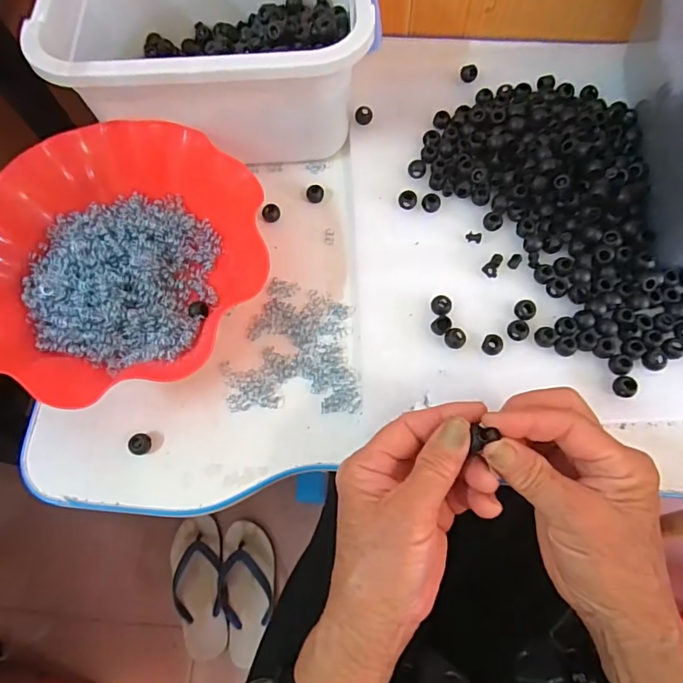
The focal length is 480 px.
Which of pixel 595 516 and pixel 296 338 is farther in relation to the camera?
pixel 296 338

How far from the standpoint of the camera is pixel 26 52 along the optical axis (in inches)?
13.33

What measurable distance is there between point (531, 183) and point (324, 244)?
0.585 feet

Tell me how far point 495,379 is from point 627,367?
0.096m

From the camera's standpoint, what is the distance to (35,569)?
0.978 m

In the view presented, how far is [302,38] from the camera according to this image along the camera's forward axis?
1.297 feet

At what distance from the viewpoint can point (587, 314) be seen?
1.200 ft

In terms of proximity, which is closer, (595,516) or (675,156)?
(595,516)

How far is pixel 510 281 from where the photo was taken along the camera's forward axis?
1.262 feet

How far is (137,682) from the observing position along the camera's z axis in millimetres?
888

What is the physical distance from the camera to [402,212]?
414mm

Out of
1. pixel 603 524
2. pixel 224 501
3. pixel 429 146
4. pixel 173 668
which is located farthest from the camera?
pixel 173 668

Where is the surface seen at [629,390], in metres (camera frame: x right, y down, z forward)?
(0.209, 0.035, 0.348)

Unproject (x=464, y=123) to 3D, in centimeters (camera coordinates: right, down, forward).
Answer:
(11.0, -19.5, 43.0)

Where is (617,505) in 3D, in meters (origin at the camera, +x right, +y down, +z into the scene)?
(0.142, 0.085, 0.247)

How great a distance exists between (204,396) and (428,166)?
273mm

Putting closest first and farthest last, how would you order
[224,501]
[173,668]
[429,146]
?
[224,501] → [429,146] → [173,668]

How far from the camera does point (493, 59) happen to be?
0.484m

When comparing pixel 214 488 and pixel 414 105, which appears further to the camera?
pixel 414 105

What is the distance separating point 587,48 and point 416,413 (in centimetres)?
43.1

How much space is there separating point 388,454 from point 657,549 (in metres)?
0.142

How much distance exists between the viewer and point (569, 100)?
435 millimetres

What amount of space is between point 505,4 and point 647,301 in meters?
0.325
